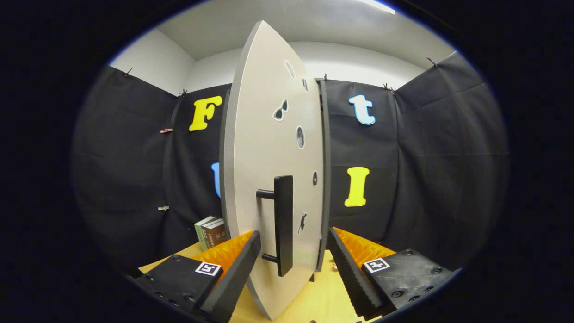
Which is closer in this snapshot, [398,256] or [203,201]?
[398,256]

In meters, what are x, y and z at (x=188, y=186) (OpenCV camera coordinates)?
(-0.740, 0.202, 0.951)

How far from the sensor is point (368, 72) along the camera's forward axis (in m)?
1.053

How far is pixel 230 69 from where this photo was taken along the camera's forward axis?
48.87 inches

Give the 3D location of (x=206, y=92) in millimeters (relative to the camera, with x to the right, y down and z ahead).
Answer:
(-678, -671, 1028)

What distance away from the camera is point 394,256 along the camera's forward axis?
0.188 feet

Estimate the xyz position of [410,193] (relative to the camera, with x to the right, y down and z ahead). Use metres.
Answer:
(0.763, 0.218, 0.689)

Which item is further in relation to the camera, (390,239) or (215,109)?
(215,109)

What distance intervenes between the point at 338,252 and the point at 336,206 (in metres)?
0.797

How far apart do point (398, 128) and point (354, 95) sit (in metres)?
0.406

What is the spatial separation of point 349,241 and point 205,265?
0.114 metres

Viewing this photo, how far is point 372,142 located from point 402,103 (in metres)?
0.460

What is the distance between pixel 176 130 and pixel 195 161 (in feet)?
1.329

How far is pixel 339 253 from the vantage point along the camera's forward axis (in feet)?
0.319

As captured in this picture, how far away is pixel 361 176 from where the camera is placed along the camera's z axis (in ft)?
2.682

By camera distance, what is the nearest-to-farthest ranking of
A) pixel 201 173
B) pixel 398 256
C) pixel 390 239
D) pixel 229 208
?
pixel 398 256, pixel 229 208, pixel 390 239, pixel 201 173

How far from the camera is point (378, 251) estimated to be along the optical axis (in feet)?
0.252

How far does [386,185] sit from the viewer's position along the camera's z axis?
0.791 meters

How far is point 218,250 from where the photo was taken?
9.1cm

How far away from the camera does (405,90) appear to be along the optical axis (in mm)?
724

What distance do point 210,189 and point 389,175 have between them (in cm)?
118.5

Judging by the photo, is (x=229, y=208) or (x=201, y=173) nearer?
(x=229, y=208)

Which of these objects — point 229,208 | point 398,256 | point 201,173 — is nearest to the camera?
point 398,256
